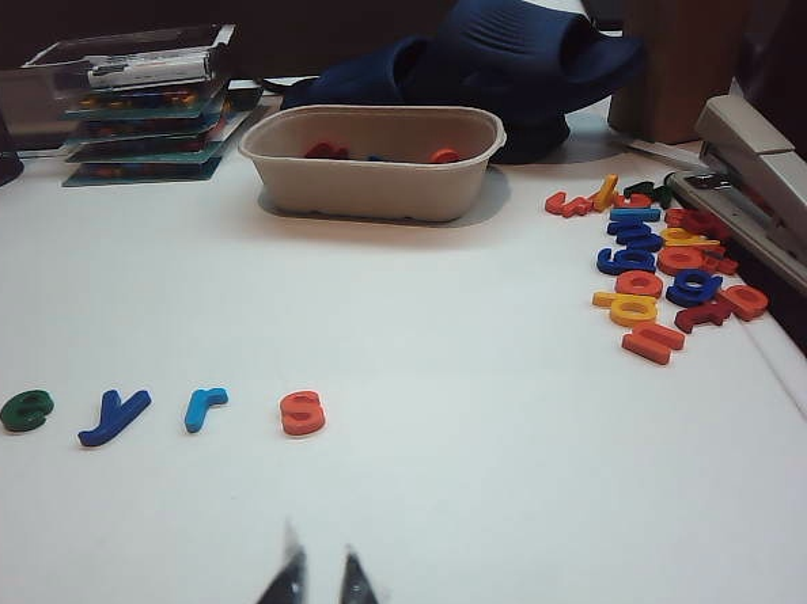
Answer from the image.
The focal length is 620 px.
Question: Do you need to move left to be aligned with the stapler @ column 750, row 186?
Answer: No.

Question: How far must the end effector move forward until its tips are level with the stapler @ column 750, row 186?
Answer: ~311 mm.

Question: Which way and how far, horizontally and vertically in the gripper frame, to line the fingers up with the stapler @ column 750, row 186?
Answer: 229 mm to the right, then 45 mm down.

